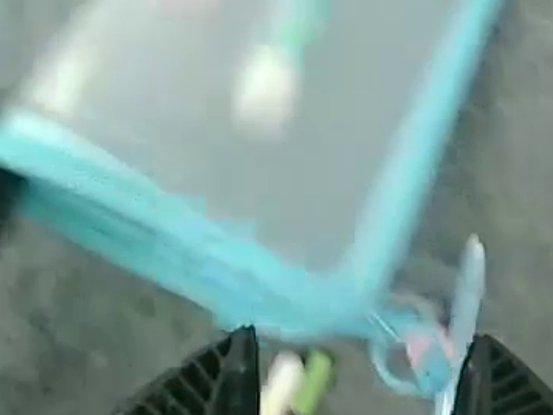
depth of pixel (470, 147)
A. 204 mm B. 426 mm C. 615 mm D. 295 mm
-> D. 295 mm
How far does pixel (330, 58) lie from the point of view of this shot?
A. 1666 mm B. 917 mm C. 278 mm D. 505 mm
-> C. 278 mm
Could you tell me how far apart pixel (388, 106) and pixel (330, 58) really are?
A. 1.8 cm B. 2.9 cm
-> B. 2.9 cm
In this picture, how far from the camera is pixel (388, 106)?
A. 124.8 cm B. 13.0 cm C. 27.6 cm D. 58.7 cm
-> C. 27.6 cm
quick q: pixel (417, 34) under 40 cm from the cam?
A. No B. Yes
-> B. Yes
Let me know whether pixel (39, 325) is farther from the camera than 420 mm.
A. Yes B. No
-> B. No
